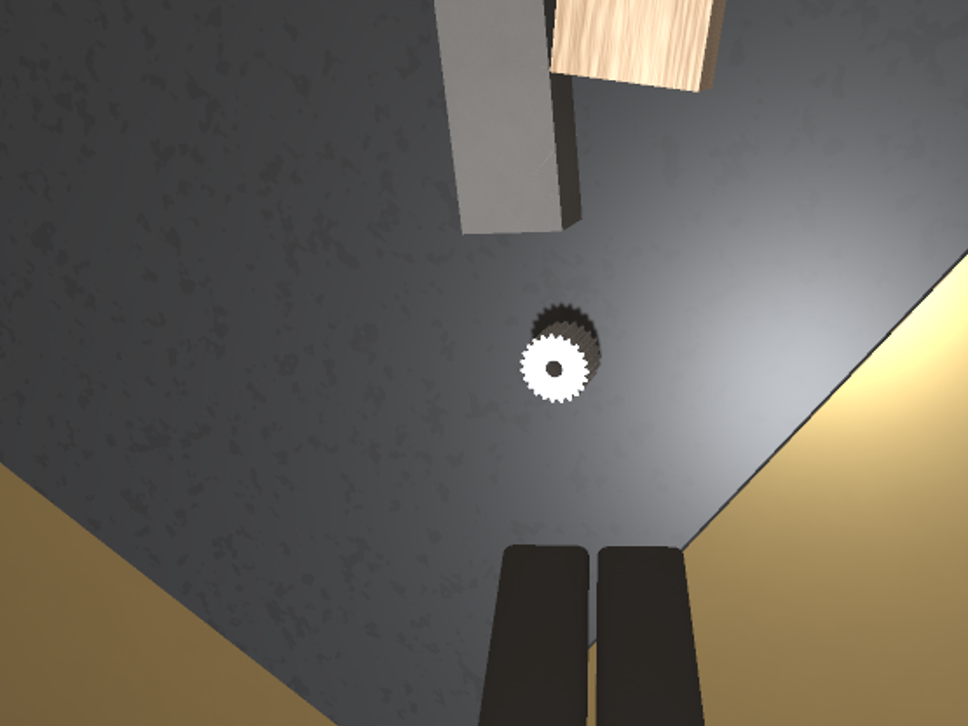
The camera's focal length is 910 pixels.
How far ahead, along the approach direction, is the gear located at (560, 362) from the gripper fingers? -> 25.6 cm
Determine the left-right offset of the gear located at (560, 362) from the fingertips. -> left: 1.5 cm
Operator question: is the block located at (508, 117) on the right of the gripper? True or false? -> false
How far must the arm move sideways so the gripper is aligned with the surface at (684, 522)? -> right: 4.2 cm
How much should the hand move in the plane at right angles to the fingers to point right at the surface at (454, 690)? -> left: 7.6 cm and down: 30.4 cm
